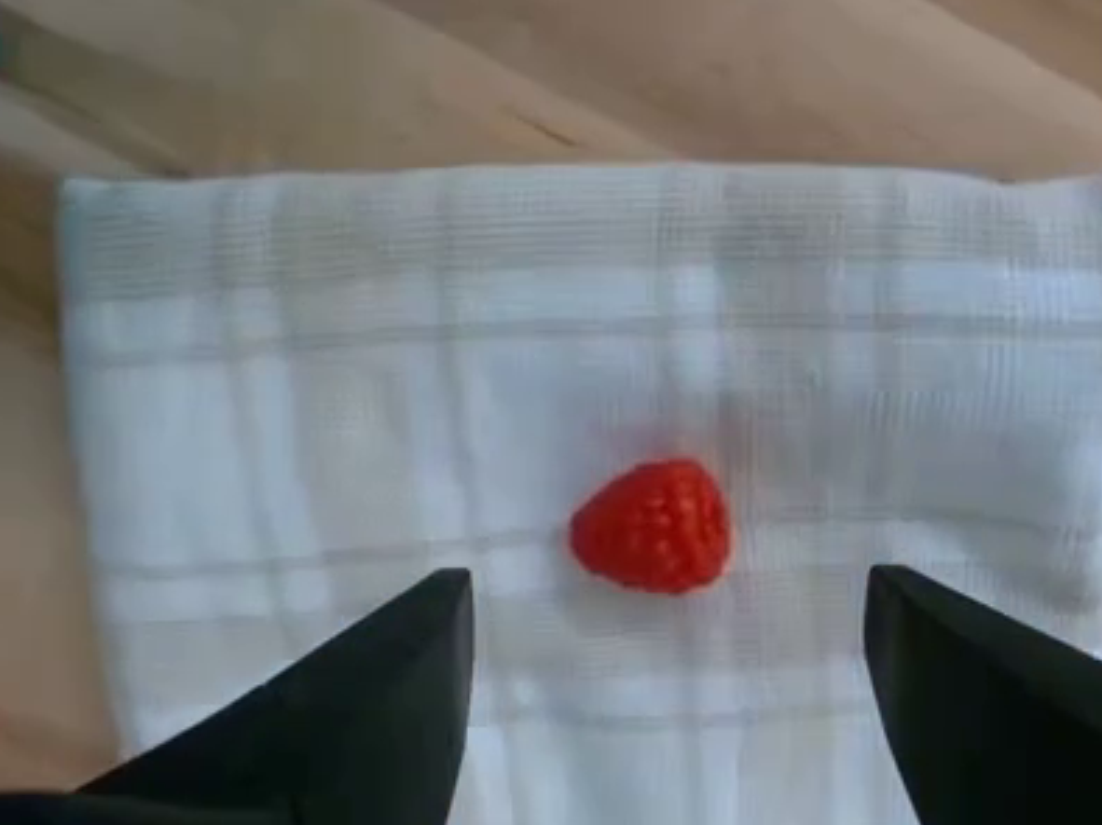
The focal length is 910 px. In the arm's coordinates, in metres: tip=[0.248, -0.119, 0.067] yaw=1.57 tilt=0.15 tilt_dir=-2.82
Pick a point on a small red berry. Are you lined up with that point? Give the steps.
Small red berry: at (653, 527)
Where the gripper would land: (671, 500)
Error right in the picture ≈ -0.003 m
Error up in the picture ≈ -0.004 m
Picture right, in the arm's axes = (cos(yaw), sin(yaw)) = (cos(1.57), sin(1.57)) = (0.001, 1.000)
Picture up, in the arm's axes = (-sin(yaw), cos(yaw)) = (-1.000, 0.001)
Move = error right × picture right + error up × picture up = -0.003 × (0.001, 1.000) + (-0.004) × (-1.000, 0.001) = (0.004, -0.003) m
New position = tip + move = (0.248, -0.119) + (0.004, -0.003) = (0.252, -0.122) m
Length of the move = √(0.004² + (-0.003)²) = 0.005 m
Lined up (within 0.02 m)? 0.005 < 0.02, so yes
